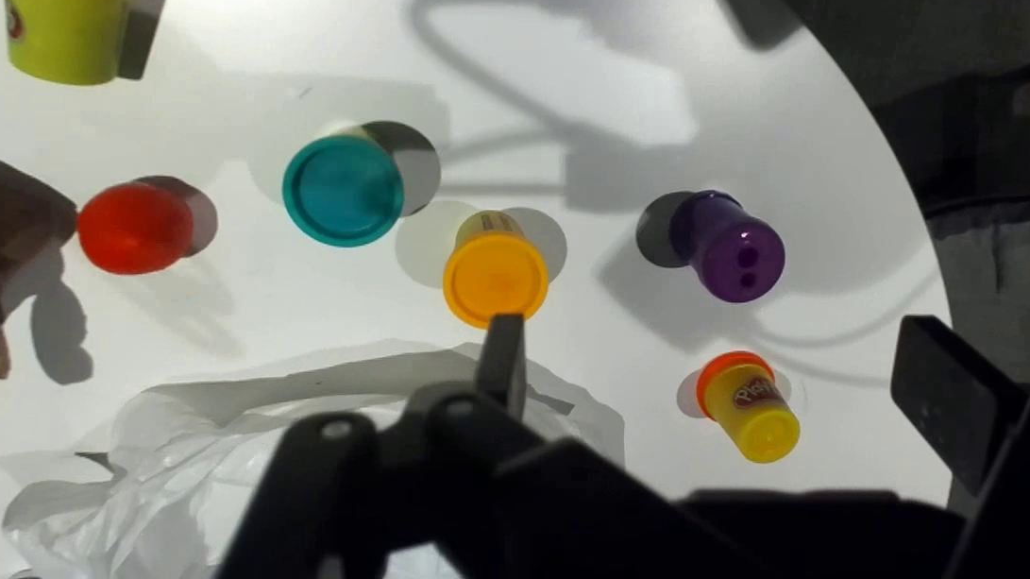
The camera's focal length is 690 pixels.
Prompt: I need the width of the teal-topped tub at (343, 189). (in centimetres) Answer in a sentence.
Response: The physical width of the teal-topped tub at (343, 189) comes out to 5.1cm.

Prompt: Between the yellow tub at (752, 414) and the purple pot at (738, 258), how far is it? (in centimetres) Answer in a sentence.
Response: The purple pot and the yellow tub at (752, 414) sit about 10.1cm from each other.

